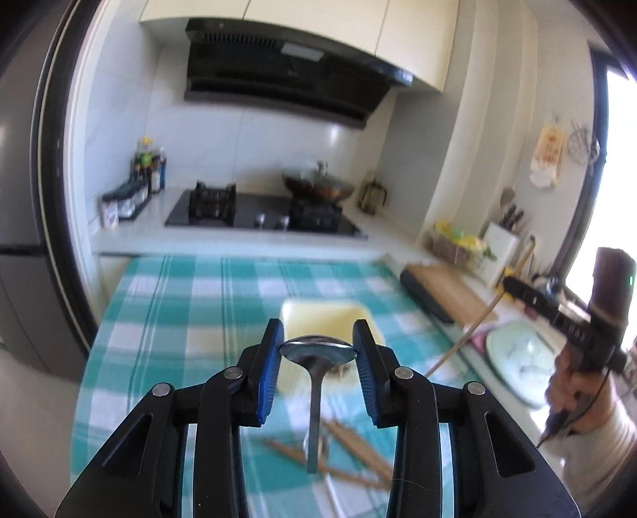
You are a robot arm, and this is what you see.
From the look of it, the checked cloth located at (179, 311) is 48cm from the camera.
The picture puts the metal spoon located at (317, 355) at a depth of 11cm.
The distance between the lens and pixel (180, 230) is 68cm.
Measured from the camera, pixel (464, 382) is 47cm away.
Comparing pixel (109, 269) and pixel (227, 79), the smaller distance from the camera belongs to pixel (109, 269).
The depth of pixel (350, 268) is 83cm.
The direct distance between the metal spoon located at (317, 355) and the checked cloth located at (179, 311) works out to 48cm.
